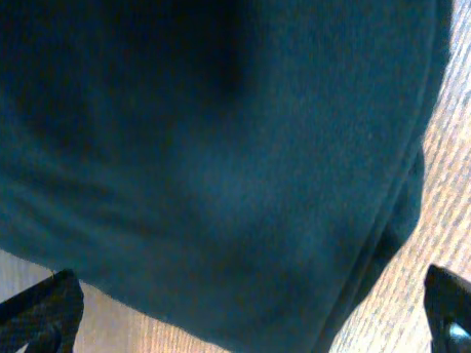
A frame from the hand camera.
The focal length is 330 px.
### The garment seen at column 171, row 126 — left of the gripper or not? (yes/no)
Yes

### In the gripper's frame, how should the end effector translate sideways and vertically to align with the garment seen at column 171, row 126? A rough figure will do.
3 cm left and 3 cm up

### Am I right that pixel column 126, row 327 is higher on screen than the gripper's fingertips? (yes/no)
No

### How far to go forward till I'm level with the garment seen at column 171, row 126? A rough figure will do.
5 cm

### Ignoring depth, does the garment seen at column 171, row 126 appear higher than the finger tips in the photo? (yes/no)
Yes

